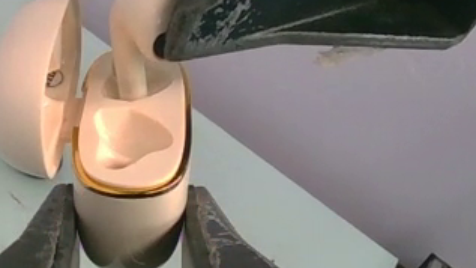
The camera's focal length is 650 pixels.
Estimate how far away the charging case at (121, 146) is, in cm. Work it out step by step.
Physical size ≈ 4.8 cm
Edge pixels: (12, 20), (182, 216)
Size in pixels = √((182 − 12)² + (216 − 20)²) = 259 px
Distance from the camera = focal length × physical size ÷ size in pixels = 650 × 4.8 ÷ 259 = 12.0 cm
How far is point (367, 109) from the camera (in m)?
0.711
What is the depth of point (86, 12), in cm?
87.3
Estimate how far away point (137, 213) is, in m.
0.116
